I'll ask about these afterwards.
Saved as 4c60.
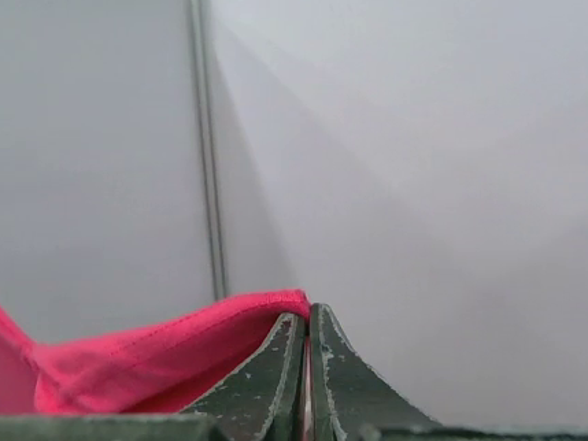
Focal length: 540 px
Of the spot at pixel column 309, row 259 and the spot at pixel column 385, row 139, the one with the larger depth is the spot at pixel column 309, row 259.
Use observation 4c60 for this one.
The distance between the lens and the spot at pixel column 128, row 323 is 1135 mm.
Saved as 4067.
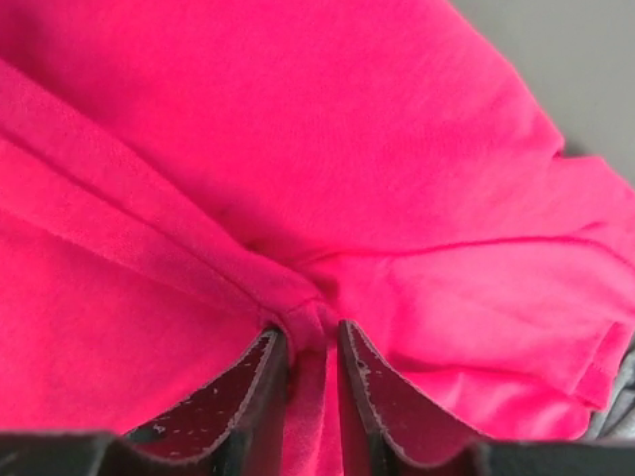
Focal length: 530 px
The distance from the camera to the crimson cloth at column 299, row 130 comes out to 145 mm.
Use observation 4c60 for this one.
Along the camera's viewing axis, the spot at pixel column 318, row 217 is 1076 mm out.
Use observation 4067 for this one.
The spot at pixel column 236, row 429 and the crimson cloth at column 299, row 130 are 92 mm apart.
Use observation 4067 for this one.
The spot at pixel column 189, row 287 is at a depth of 138 mm.
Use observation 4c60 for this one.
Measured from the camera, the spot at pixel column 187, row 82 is 1182 mm away.
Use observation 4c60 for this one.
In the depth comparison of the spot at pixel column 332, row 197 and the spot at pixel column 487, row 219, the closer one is the spot at pixel column 487, row 219.
